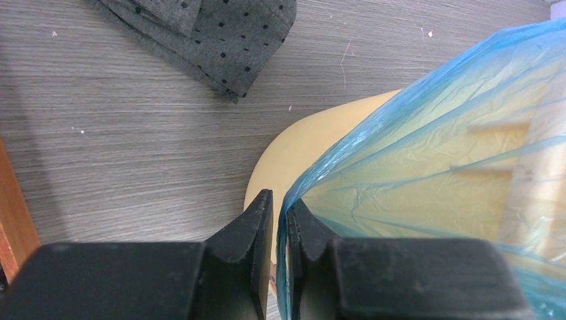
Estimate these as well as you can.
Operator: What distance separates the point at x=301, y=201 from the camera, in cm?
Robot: approx. 12.6 cm
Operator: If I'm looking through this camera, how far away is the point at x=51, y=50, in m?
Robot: approx. 0.208 m
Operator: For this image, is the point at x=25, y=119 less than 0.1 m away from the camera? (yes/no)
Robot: no
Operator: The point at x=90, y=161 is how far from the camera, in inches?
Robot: approx. 8.7 in
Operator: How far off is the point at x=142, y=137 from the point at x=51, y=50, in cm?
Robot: approx. 8.6 cm
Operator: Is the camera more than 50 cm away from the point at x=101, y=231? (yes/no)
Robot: no
